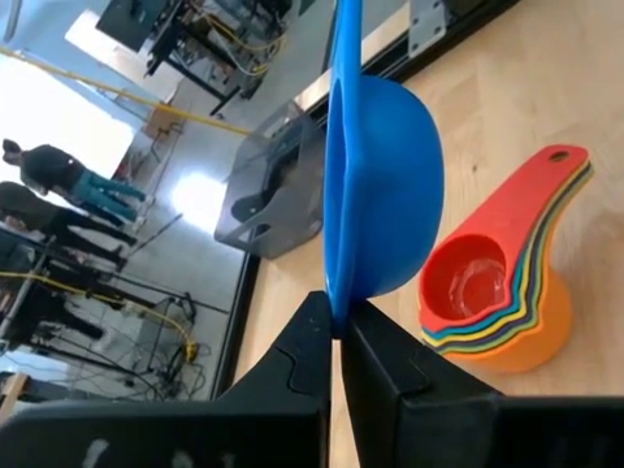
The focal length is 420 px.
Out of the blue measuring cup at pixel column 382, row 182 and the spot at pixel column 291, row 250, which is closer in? blue measuring cup at pixel column 382, row 182
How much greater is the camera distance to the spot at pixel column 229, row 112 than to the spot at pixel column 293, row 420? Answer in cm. 454.2
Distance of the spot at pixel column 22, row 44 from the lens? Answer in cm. 466.0
